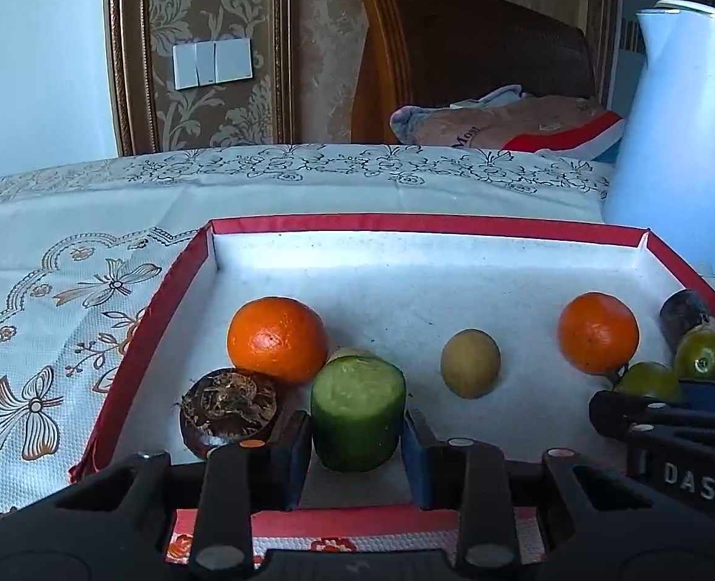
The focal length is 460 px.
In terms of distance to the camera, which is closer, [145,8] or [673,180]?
[673,180]

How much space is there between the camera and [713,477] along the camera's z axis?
9.5cm

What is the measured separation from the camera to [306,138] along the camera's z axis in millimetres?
1118

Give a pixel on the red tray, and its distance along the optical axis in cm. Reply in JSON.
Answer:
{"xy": [422, 224], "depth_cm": 28.8}

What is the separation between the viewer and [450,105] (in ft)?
4.109

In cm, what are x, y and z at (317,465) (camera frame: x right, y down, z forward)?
(-1.5, 6.7, 16.8)

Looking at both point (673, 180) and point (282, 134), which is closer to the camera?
point (673, 180)

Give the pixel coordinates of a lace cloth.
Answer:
[23,296]

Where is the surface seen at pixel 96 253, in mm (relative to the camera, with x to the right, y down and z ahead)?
(-202, -30, 316)

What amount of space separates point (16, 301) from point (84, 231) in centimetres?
10.9

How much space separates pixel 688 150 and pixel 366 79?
0.948 meters

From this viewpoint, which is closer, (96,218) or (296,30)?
(96,218)

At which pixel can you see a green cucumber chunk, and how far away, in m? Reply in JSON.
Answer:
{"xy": [358, 419], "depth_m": 0.139}

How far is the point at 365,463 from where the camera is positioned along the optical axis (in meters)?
0.150

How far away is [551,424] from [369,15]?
3.678ft

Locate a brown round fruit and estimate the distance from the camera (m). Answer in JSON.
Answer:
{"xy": [469, 364], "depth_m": 0.192}

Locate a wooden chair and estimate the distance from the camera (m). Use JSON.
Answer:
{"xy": [459, 57], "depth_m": 1.251}

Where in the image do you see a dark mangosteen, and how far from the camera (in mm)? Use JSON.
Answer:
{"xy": [229, 404], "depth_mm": 162}

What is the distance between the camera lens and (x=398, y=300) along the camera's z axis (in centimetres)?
26.5

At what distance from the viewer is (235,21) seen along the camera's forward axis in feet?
2.625

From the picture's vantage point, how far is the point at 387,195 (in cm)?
41.1

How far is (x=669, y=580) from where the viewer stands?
0.044 m

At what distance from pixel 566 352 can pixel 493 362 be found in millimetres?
49
